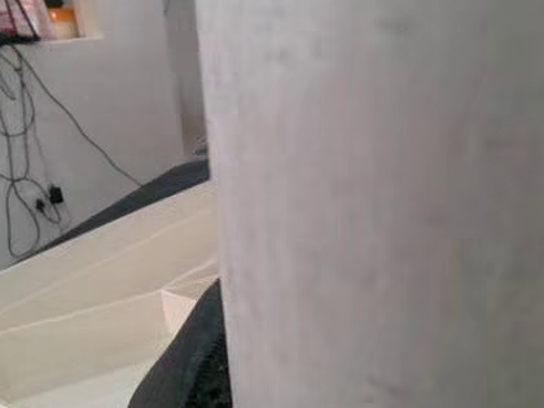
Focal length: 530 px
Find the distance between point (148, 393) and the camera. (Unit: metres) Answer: 0.066 m
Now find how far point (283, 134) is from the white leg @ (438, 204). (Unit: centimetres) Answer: 1.6 cm
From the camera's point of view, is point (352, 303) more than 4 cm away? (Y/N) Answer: Y
